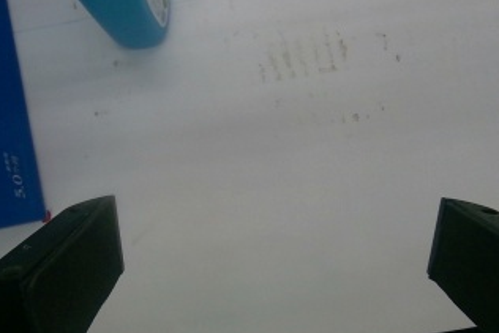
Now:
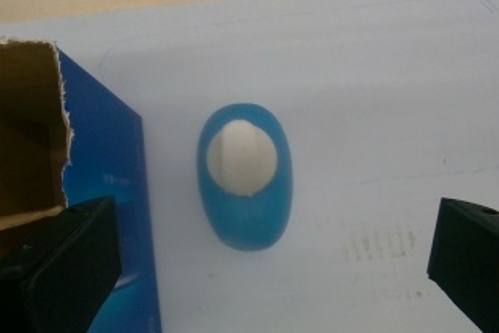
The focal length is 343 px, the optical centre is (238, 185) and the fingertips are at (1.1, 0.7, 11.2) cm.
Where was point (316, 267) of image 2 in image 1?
[227, 93]
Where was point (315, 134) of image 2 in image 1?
out of view
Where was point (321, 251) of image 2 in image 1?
[232, 73]
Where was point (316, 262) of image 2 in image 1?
[227, 87]
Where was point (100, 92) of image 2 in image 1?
out of view
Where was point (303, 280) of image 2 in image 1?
[213, 110]
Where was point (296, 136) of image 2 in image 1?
out of view
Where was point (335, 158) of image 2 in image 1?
out of view
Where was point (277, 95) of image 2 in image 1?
out of view
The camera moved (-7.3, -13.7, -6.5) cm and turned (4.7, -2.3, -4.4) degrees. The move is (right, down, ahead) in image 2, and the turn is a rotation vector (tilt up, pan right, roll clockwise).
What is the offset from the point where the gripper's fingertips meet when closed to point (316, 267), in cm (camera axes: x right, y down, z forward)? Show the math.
In image 1: (227, 93)
Lens distortion: small
With the camera's turn undone = (227, 93) rotated by (-4.7, 2.3, 4.4) degrees = (247, 123)
Disparity in y = 123 - 267 = -144 px
Pixels from centre = 123 - 185 = -62 px
Depth = (focal length * move down - pixels from centre * move ahead) / disparity = (343 * (-13.7) - (-62) * (-6.5)) / (-144) = (-4699.1 - 403) / (-144) = -5102.1 / (-144) = 35.4 cm
Right of the camera = (x - centre x) * depth / focal length = (316 - 238) * 35.4 / 343 = 8.1 cm
Down from the camera = (y - centre y) * depth / focal length = (267 - 185) * 35.4 / 343 = 8.5 cm
Offset = (right, down, depth) - fingertips = (8.1, 8.5, 35.4) - (1.1, 0.7, 11.2) = (7.0, 7.8, 24.2) cm
Between the fingers? no
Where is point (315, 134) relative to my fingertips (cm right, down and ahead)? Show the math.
In image 1: out of view, so can't triangulate
Estimated depth ~ 35.4 cm
Right of the camera = (x - centre x) * depth / focal length = (315 - 238) * 35.4 / 343 = 7.9 cm
Down from the camera = (y - centre y) * depth / focal length = (134 - 185) * 35.4 / 343 = -5.3 cm
Offset = (right, down, depth) - fingertips = (7.9, -5.3, 35.4) - (1.1, 0.7, 11.2) = (6.8, -6.0, 24.2) cm
Between the fingers? no
